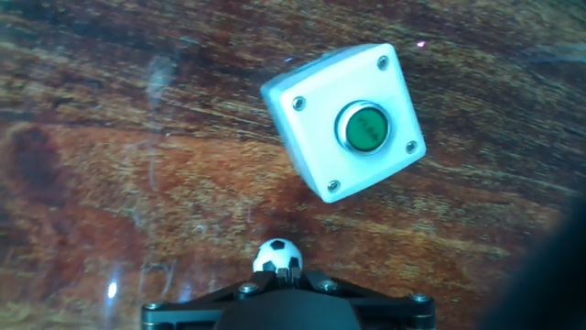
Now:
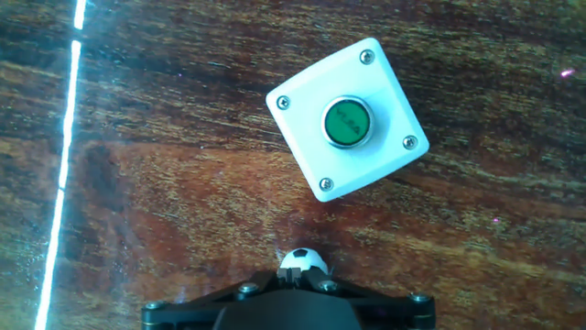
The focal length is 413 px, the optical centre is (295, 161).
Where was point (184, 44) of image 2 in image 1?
[152, 14]
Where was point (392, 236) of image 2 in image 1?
[355, 221]
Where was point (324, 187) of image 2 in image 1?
[331, 188]
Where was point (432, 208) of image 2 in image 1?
[390, 195]
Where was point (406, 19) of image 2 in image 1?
[387, 16]
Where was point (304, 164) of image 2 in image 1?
[314, 166]
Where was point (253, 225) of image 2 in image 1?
[222, 217]
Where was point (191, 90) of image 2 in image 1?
[158, 68]
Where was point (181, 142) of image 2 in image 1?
[143, 128]
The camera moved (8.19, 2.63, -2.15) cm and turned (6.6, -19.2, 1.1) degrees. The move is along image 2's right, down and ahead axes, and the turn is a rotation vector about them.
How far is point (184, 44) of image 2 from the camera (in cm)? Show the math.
Same point in image 1: (152, 14)
Lens distortion: small
Without the rotation = (152, 14) rotated by (-6.6, 19.2, -1.1) degrees = (296, 74)
Shift in x = 296 - 184 = 112 px
Pixels from centre = 296 - 295 = 1 px
Depth = (focal length · move right - pixels from centre · move ahead) / shift = (413 · 8.19 - 1 · (-2.15)) / 112 = (3382.47 - (-2.15)) / 112 = 3384.62 / 112 = 30.2 cm
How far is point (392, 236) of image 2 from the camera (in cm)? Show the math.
Same point in image 1: (355, 221)
Lens distortion: small
Without the rotation = (355, 221) rotated by (-6.6, 19.2, -1.1) degrees = (515, 278)
Shift in x = 515 - 392 = 123 px
Pixels from centre = 515 - 295 = 220 px
Depth = (focal length · move right - pixels from centre · move ahead) / shift = (413 · 8.19 - 220 · (-2.15)) / 123 = (3382.47 - (-473)) / 123 = 3855.47 / 123 = 31.3 cm
